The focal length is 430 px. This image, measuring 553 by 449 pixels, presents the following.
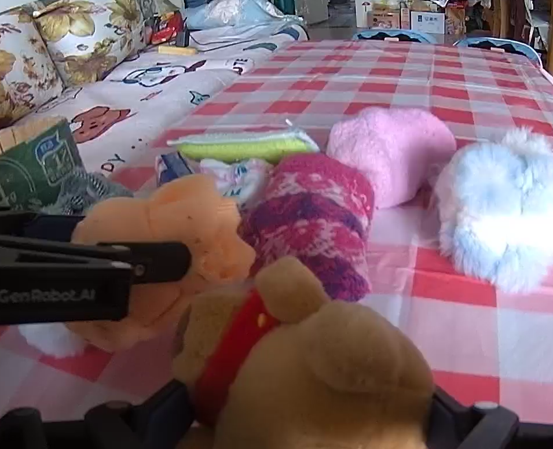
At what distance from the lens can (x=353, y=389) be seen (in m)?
0.093

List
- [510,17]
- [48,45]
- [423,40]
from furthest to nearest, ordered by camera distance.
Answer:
[510,17] > [48,45] > [423,40]

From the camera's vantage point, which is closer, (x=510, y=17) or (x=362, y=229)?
(x=362, y=229)

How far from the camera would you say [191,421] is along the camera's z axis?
0.359ft

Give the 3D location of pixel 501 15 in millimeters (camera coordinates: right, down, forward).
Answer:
(1228, -1232, 2008)

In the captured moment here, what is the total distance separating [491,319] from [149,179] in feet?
1.156

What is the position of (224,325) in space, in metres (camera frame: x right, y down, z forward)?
(-0.014, 0.027, 0.115)

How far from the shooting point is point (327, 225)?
234 mm

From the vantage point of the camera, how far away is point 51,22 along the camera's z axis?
119.1 cm

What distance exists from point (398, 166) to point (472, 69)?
21.61 inches

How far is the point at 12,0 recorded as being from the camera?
1270 mm

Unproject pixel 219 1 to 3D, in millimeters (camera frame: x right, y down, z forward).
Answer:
(-272, -1039, 1805)

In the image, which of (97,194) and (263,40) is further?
(263,40)

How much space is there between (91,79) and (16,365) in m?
1.329

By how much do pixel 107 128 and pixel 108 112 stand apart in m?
0.161

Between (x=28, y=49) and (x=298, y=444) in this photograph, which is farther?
(x=28, y=49)

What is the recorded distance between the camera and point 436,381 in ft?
0.653

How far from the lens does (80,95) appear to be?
1187 mm

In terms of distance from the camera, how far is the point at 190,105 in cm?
97.8

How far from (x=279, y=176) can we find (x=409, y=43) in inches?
32.18

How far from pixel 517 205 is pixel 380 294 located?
0.100 meters

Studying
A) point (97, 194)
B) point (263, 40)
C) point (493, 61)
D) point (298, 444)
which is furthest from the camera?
point (263, 40)

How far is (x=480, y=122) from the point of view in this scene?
1.590 ft
